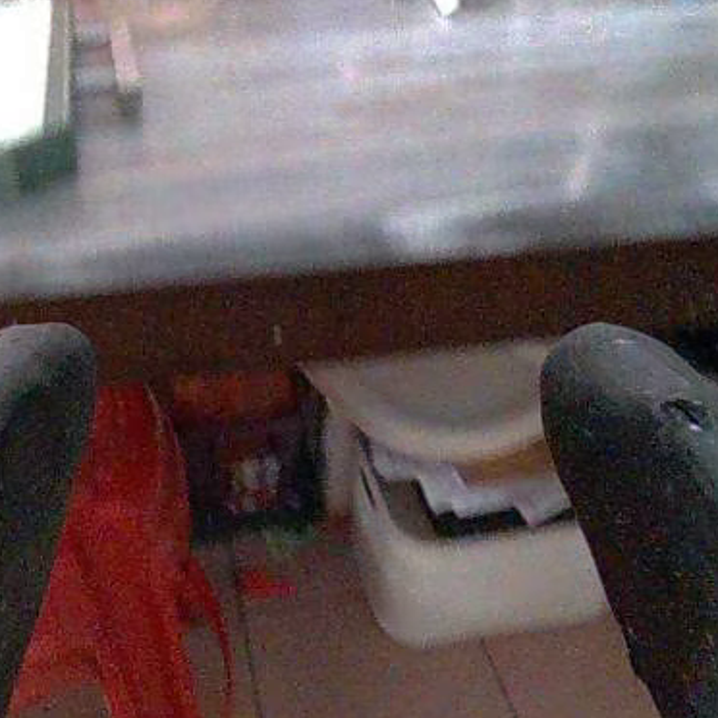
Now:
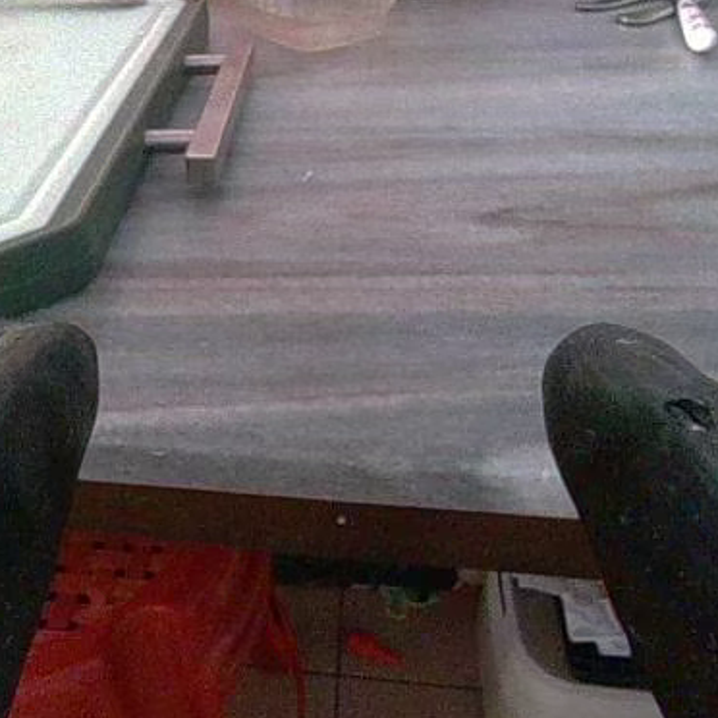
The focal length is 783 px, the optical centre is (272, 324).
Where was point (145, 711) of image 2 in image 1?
[106, 608]
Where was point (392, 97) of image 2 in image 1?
[241, 53]
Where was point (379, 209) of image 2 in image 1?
[261, 115]
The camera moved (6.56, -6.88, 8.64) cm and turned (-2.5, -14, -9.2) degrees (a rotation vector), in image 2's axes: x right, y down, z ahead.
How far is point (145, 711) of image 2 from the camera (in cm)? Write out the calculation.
Same point in image 1: (106, 608)
Lens distortion: small
With the camera's turn undone = (106, 608) rotated by (2.5, 14, 9.2) degrees = (261, 549)
Disparity in y = 549 − 711 = -162 px
Pixels from centre = 549 − 324 = 225 px
Depth = (focal length × move down − pixels from centre × move ahead) ÷ disparity = (783 × (-6.88) − 225 × 8.64) ÷ (-162) = (-5387.04 − 1944) ÷ (-162) = -7331.04 ÷ (-162) = 45.3 cm
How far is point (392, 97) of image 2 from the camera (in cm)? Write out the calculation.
Same point in image 1: (241, 53)
Lens distortion: small
With the camera's turn undone = (241, 53) rotated by (2.5, 14, 9.2) degrees = (484, 20)
Disparity in x = 484 − 392 = 92 px
Pixels from centre = 484 − 272 = 212 px
Depth = (focal length × move right − pixels from centre × move ahead) ÷ disparity = (783 × 6.56 − 212 × 8.64) ÷ 92 = (5136.48 − 1831.68) ÷ 92 = 3304.8 ÷ 92 = 35.9 cm
